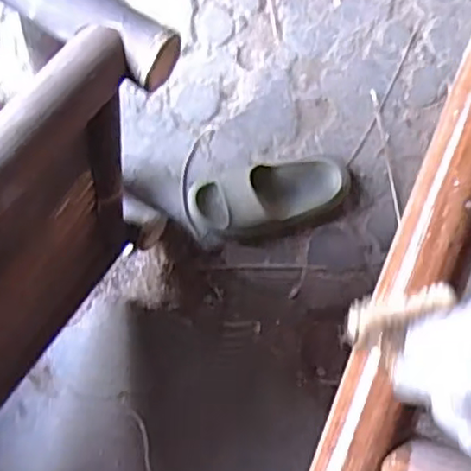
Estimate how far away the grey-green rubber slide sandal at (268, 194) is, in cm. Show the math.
Opposite edges: (190, 218), (351, 178)
True span: about 25.3 cm
Span in pixels = sqrt((351 - 190)^2 + (218 - 178)^2) = 166 px
Focal length: about 650 px
Depth = focal length * true span / span in pixels = 650 * 25.3 / 166 = 99.1 cm
